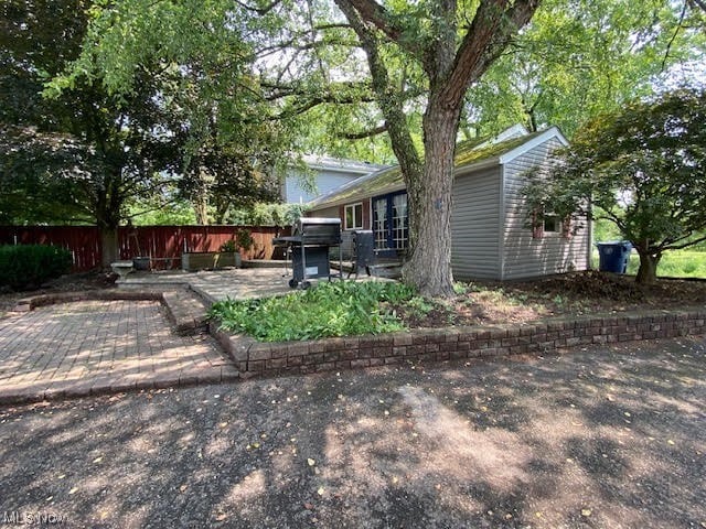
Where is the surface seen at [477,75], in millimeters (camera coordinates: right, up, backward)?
(1754, 2674, -5039)

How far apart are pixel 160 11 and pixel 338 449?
19.0 feet

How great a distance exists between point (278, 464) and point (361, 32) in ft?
20.9

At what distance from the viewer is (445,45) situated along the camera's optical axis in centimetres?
495

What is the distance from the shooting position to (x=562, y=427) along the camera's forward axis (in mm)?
2580

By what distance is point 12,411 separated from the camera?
2783 mm

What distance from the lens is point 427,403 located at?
9.55 feet

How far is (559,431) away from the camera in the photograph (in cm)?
252

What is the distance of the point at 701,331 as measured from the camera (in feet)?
16.6

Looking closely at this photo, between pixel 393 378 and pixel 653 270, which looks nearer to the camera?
pixel 393 378

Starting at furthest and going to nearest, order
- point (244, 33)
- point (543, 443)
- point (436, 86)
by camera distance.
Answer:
point (244, 33) > point (436, 86) > point (543, 443)

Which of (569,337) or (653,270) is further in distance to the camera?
(653,270)

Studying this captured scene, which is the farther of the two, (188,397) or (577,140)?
(577,140)

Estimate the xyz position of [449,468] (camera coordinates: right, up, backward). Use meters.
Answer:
(0.57, -1.21, -2.12)

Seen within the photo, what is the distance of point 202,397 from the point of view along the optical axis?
2998mm

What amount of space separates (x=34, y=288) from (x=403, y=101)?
30.5ft

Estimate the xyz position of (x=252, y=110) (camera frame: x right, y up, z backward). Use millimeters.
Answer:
(-2158, 3290, -7621)

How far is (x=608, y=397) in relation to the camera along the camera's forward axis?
3062mm

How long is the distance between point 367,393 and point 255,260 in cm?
1046

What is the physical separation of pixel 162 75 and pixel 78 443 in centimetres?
934

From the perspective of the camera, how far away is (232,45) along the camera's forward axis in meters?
6.52

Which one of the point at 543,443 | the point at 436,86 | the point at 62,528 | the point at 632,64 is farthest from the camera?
the point at 632,64

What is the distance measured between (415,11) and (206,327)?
4.76 m
